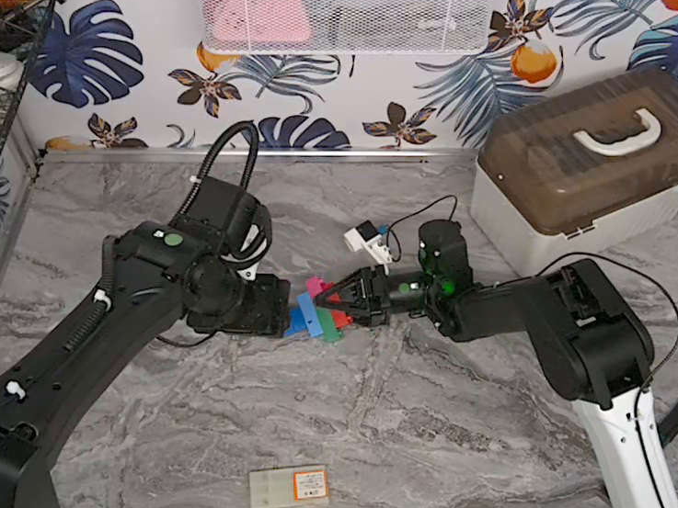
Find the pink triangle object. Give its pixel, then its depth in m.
(269, 5), 0.919 m
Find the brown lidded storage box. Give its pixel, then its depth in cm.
(638, 138), 96.7 cm
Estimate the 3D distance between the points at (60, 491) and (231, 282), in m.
0.401
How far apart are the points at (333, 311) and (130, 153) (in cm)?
55.5
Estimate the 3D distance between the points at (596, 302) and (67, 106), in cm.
93.0
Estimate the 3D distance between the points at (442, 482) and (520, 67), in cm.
67.2
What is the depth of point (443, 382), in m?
0.966
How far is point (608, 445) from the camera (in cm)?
66.0
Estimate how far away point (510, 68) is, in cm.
113.5
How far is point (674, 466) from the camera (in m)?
0.891
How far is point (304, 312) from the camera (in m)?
0.971
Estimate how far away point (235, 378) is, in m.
0.966
